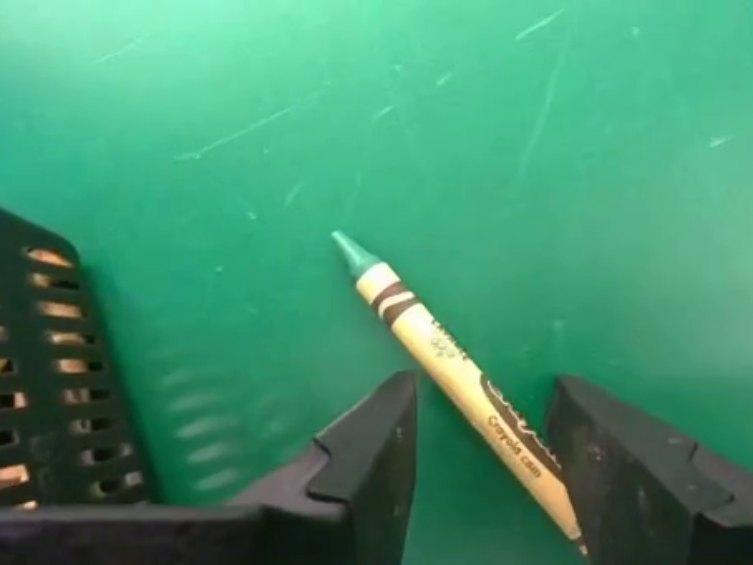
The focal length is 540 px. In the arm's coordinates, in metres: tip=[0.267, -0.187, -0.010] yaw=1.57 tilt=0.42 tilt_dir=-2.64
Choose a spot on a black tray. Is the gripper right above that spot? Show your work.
Black tray: pixel (5, 381)
Spot straight below the gripper: (490, 396)
Offset right in the picture ≈ -0.088 m
Offset up in the picture ≈ 0.005 m
Picture right, in the arm's axes = (cos(yaw), sin(yaw)) = (cos(1.57), sin(1.57)) = (0.001, 1.000)
Picture up, in the arm's axes = (-sin(yaw), cos(yaw)) = (-1.000, 0.001)
Move = offset right × picture right + offset up × picture up = -0.088 × (0.001, 1.000) + 0.005 × (-1.000, 0.001) = (-0.005, -0.088) m
Goal = tip + move = (0.267, -0.187) + (-0.005, -0.088) = (0.262, -0.275) m
Distance to move = √((-0.005)² + (-0.088)²) = 0.088 m
Lined up (within 0.02 m)? 0.088 ≥ 0.02, so no
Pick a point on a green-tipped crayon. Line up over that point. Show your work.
Green-tipped crayon: pixel (437, 338)
Spot straight below the gripper: (490, 396)
Offset right in the picture ≈ -0.010 m
Offset up in the picture ≈ 0.012 m
Picture right, in the arm's axes = (cos(yaw), sin(yaw)) = (cos(1.57), sin(1.57)) = (0.001, 1.000)
Picture up, in the arm's axes = (-sin(yaw), cos(yaw)) = (-1.000, 0.001)
Move = offset right × picture right + offset up × picture up = -0.010 × (0.001, 1.000) + 0.012 × (-1.000, 0.001) = (-0.012, -0.010) m
Goal = tip + move = (0.267, -0.187) + (-0.012, -0.010) = (0.255, -0.197) m
Distance to move = √((-0.012)² + (-0.010)²) = 0.016 m
Lined up already (within 0.02 m)? 0.016 < 0.02, so yes
